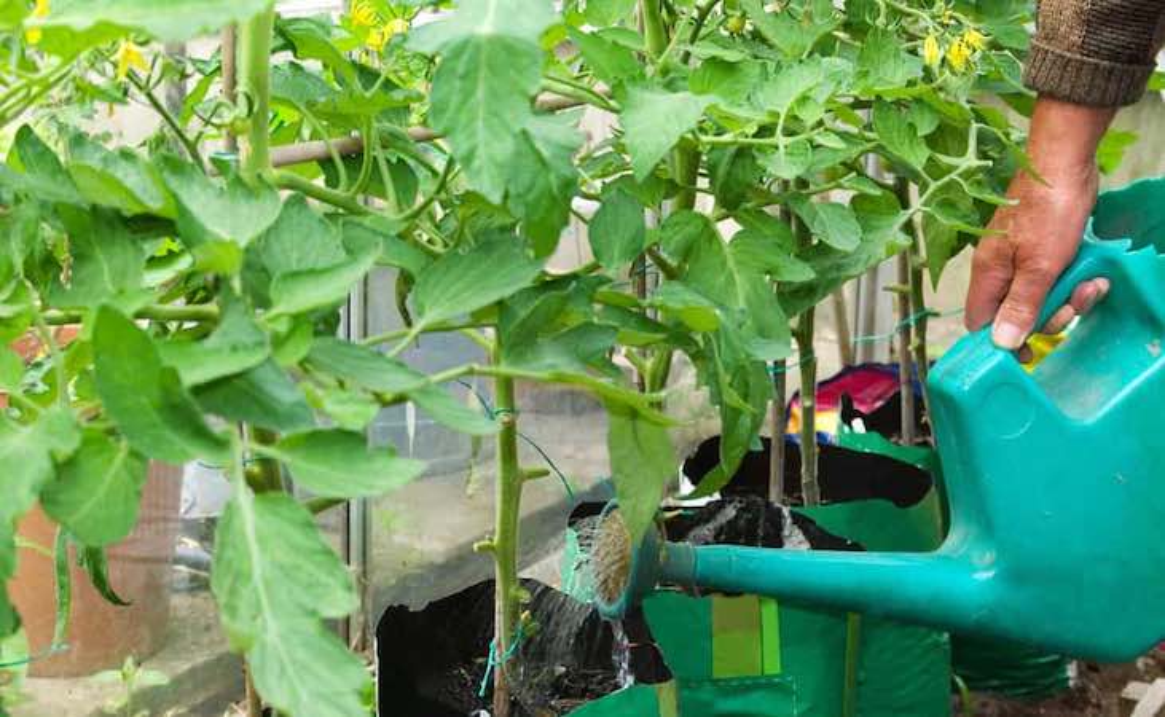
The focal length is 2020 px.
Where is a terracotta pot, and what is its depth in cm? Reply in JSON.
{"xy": [88, 606], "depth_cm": 237.5}
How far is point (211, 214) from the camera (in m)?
1.16
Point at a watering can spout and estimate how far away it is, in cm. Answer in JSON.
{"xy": [842, 582], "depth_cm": 166.2}
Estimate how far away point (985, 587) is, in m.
1.67
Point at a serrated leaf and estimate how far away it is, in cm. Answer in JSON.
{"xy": [341, 464], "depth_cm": 110.1}
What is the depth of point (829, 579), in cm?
166.3
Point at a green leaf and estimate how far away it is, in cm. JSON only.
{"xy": [396, 383], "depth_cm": 113.4}
